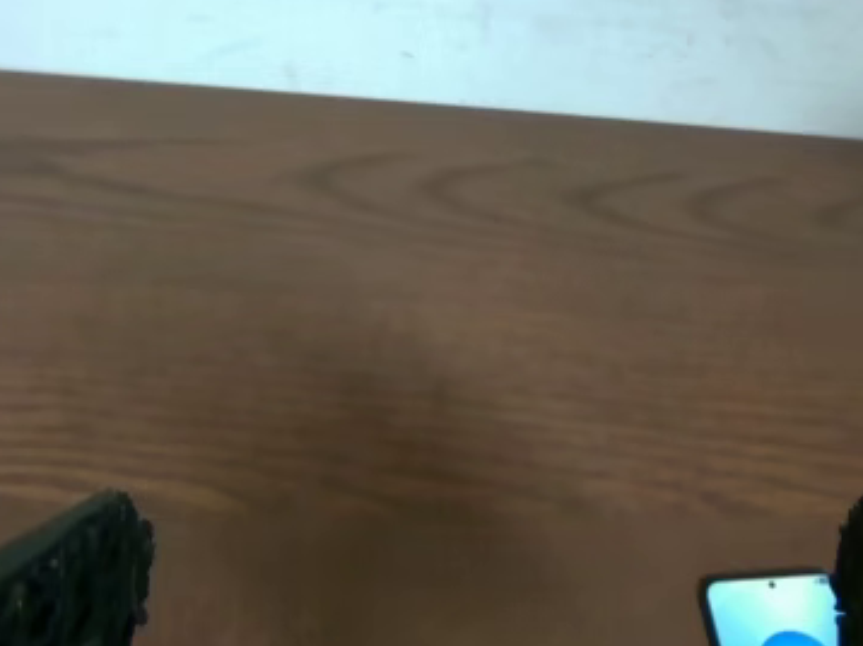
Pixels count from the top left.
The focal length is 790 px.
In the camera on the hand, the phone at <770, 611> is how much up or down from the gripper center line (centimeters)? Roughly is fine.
Estimate: 26cm down.
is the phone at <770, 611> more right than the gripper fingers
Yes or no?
Yes.
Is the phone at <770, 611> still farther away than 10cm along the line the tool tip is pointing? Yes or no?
Yes.
